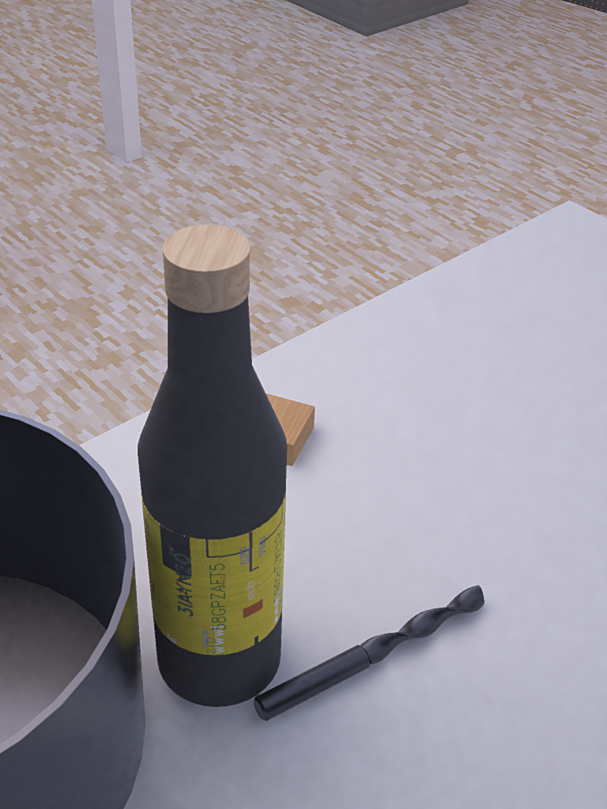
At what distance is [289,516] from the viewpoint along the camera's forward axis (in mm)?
586

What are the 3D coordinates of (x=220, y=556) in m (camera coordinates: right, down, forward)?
(-0.033, 0.061, 0.424)

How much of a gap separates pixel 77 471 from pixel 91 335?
1.488 m

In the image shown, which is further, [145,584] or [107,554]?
[145,584]

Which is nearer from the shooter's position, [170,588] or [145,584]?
[170,588]

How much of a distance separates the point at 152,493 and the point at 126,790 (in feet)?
0.441

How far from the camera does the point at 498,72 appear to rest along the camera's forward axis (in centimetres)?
286.7

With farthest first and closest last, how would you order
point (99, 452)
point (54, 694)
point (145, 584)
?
point (99, 452) > point (145, 584) > point (54, 694)

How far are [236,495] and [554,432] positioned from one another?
30.1cm

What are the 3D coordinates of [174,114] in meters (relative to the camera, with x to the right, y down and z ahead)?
(-0.318, -0.714, 2.606)

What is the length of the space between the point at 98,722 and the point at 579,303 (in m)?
0.490

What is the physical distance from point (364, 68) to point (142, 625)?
2.557 meters

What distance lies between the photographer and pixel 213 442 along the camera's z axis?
1.293 feet

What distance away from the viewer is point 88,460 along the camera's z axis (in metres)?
0.449

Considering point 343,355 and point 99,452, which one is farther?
point 343,355

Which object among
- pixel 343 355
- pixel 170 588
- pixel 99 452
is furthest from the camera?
pixel 343 355

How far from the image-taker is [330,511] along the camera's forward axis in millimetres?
589

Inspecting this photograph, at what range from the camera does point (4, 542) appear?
52.5 centimetres

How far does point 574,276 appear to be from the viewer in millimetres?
779

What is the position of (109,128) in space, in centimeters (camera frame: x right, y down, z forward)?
(-44.0, -62.7, 240.0)

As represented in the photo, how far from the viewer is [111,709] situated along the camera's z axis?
402 mm

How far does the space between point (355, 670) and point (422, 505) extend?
4.92 inches

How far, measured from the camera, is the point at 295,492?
23.62 inches
